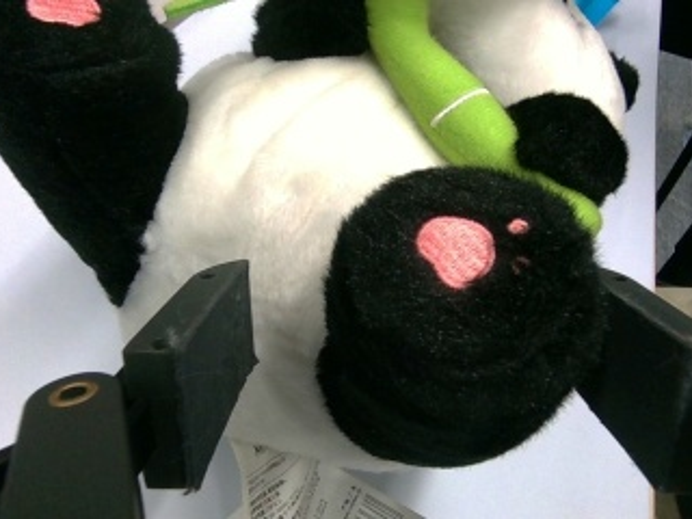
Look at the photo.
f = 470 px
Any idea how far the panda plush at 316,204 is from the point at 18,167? around 7.2 cm
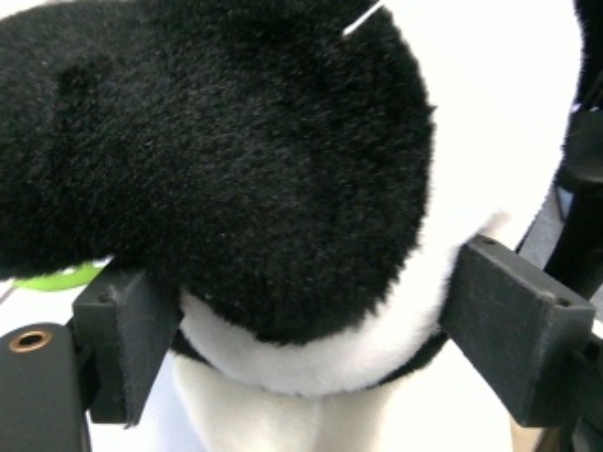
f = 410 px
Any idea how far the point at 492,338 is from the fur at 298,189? around 4.9 cm
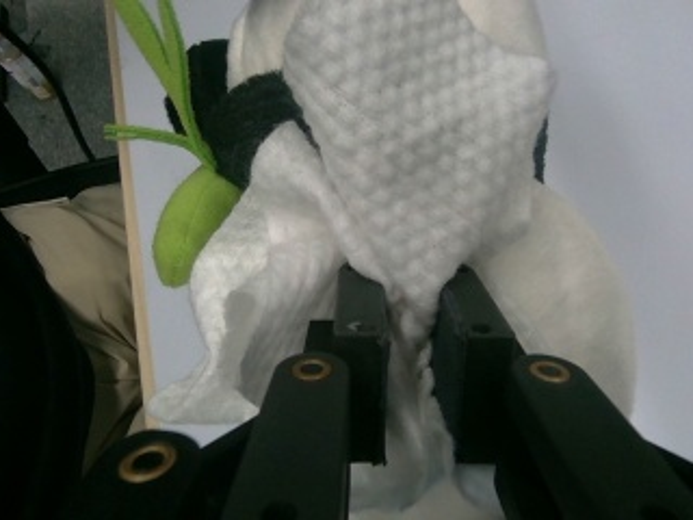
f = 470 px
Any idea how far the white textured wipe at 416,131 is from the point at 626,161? around 22.1 cm
